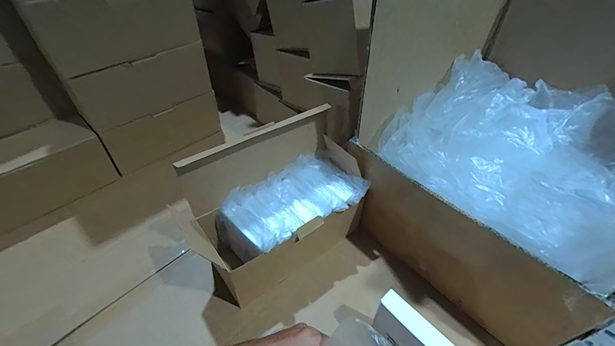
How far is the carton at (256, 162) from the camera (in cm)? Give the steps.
Endpoints: (186, 238), (355, 158)
Physical size ≈ 24.3 cm
Size in pixels = √((355 − 186)² + (238 − 158)²) = 187 px
Focal length ≈ 300 px
Depth = focal length × physical size / size in pixels = 300 × 24.3 / 187 = 39.0 cm
